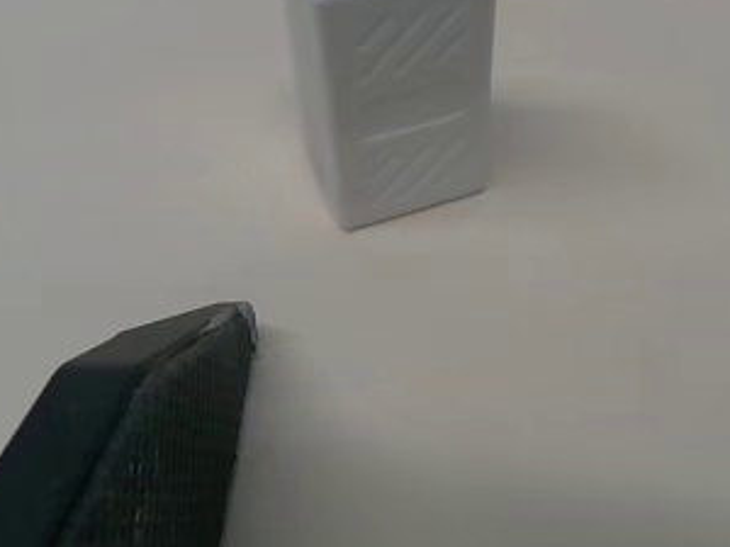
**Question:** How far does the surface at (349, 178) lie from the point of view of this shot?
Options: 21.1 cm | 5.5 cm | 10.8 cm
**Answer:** 10.8 cm

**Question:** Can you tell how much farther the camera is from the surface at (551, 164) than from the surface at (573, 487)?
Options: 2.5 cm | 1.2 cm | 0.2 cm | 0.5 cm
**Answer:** 2.5 cm

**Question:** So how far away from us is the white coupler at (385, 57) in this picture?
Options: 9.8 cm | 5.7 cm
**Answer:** 9.8 cm

